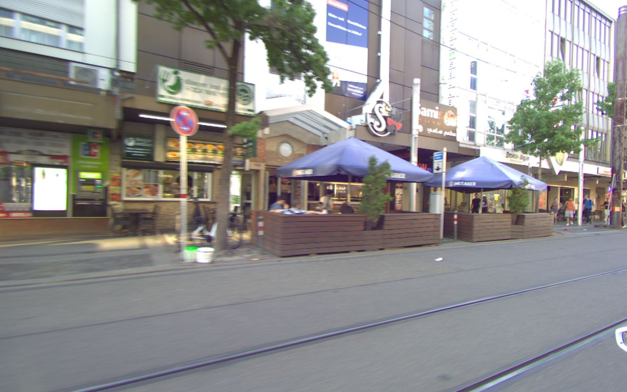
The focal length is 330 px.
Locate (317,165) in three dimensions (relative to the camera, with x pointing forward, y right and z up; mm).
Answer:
(9633, 101, 853)

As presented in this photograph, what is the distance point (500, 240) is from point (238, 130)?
9.67m

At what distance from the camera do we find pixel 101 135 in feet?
34.2

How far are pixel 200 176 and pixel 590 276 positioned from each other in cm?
1405

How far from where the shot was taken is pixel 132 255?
7.16m

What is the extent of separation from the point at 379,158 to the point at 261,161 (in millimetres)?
5002

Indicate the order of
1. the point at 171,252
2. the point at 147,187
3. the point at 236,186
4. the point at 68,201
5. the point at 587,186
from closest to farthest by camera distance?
the point at 171,252
the point at 68,201
the point at 147,187
the point at 236,186
the point at 587,186

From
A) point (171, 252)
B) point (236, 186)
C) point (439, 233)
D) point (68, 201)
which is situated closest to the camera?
point (171, 252)

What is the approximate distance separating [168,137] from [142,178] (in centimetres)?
172

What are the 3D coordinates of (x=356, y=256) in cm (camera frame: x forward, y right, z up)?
(799, 104, -142)

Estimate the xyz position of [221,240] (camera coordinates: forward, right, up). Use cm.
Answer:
(819, -229, -107)

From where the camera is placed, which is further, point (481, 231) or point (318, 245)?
point (481, 231)

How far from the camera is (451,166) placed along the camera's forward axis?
15.4 metres

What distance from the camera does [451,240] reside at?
11.4m

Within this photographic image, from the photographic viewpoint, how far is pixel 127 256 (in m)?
7.09

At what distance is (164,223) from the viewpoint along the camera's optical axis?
37.6 ft

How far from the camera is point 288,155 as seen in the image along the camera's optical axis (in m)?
13.8

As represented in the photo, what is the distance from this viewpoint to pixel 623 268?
7.66 meters

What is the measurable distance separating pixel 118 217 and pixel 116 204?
1.10m

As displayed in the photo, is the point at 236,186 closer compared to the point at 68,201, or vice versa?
the point at 68,201

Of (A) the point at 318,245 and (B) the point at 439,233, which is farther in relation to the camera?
(B) the point at 439,233

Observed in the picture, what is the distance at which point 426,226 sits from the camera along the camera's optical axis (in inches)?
412

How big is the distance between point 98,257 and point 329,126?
924 cm
